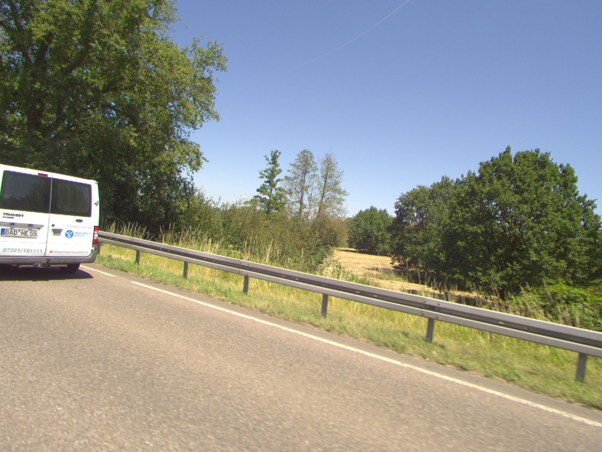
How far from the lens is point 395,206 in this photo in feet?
193

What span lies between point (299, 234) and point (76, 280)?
24411 millimetres

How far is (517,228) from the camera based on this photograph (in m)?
26.7

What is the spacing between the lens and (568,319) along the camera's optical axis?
25.7 ft

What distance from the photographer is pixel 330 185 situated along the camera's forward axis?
57.2 m

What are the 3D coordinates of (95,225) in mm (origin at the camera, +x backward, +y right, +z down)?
(-6918, -3693, -12)

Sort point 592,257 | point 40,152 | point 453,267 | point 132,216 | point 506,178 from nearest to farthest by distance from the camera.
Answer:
point 40,152 → point 132,216 → point 592,257 → point 506,178 → point 453,267

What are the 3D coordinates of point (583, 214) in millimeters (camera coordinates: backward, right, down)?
(-28937, 22974, -908)

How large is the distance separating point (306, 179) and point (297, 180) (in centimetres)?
392

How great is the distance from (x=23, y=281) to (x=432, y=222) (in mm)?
47897

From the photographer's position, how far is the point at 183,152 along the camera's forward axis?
2278 centimetres

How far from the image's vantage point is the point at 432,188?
56.7m

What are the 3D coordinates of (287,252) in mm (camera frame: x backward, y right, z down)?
(-24517, -882, 1667)

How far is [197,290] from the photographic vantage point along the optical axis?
7.91 meters

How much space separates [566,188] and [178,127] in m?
29.3

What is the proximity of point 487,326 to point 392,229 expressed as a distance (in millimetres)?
55833

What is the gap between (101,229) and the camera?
7029mm

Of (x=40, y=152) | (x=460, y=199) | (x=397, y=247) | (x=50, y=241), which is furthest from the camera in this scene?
(x=397, y=247)

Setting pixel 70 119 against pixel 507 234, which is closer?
pixel 70 119

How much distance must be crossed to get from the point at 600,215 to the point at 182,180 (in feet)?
101

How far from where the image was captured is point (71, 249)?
6621 millimetres

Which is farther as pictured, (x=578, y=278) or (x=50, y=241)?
(x=578, y=278)

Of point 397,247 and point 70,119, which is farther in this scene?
point 397,247
